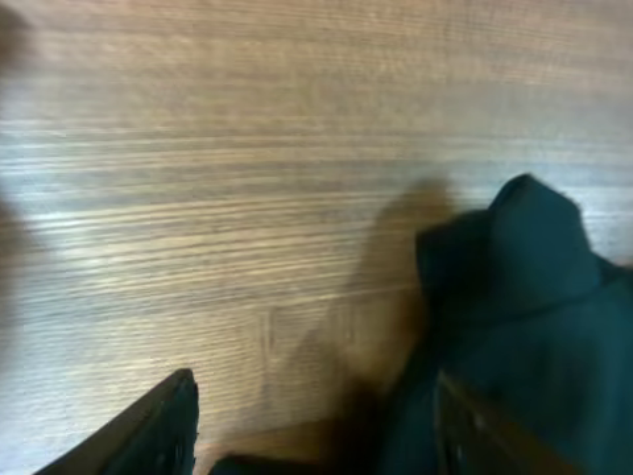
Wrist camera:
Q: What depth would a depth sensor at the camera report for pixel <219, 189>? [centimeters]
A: 17.5 cm
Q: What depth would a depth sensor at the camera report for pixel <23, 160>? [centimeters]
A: 15.6 cm
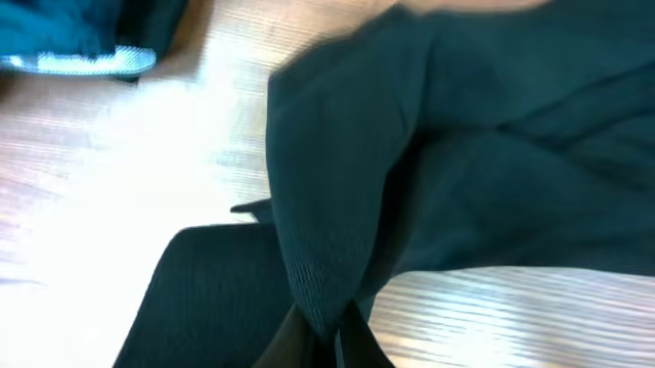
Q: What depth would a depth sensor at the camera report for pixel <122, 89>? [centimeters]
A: 26.2 cm
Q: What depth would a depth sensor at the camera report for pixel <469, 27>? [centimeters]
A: 25.4 cm
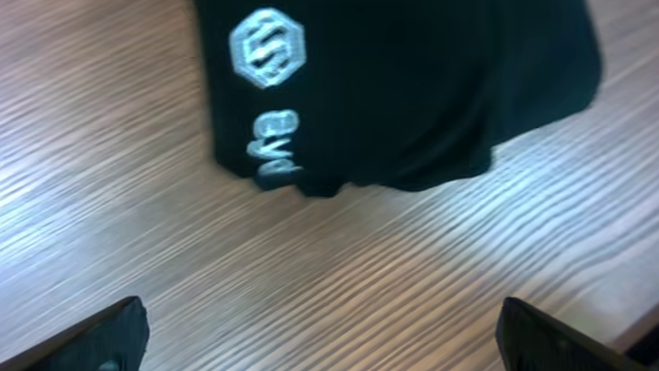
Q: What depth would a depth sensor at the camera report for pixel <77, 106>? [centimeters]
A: 17.0 cm
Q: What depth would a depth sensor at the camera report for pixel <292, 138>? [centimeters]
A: 12.8 cm
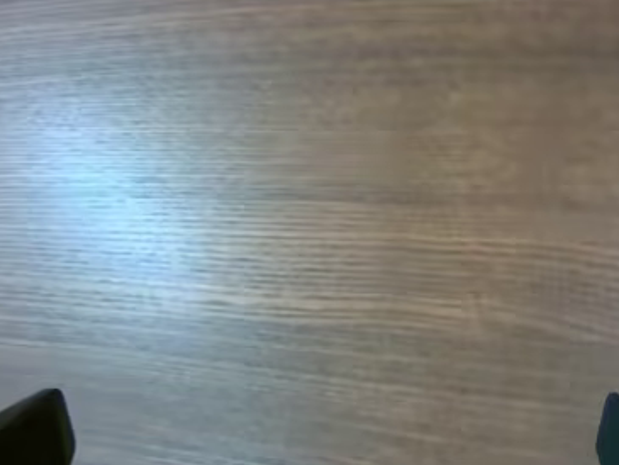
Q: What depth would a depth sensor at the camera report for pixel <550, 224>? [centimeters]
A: 20.5 cm
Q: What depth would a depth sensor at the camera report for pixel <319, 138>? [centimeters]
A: 23.5 cm
